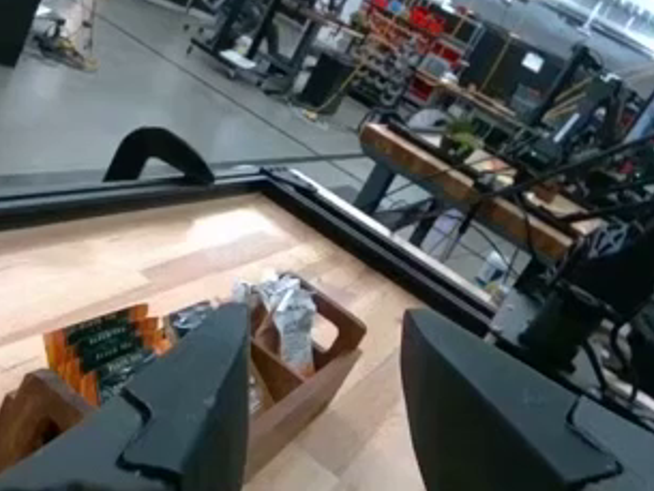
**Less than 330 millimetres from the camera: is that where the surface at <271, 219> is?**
No

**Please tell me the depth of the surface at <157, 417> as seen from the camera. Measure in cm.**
Close to 6.9 centimetres.

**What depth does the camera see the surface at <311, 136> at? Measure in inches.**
The surface at <311, 136> sits about 166.3 inches away.

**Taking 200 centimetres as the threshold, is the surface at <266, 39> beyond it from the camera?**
Yes

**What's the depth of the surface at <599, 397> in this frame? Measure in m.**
It's roughly 0.740 metres from the lens.

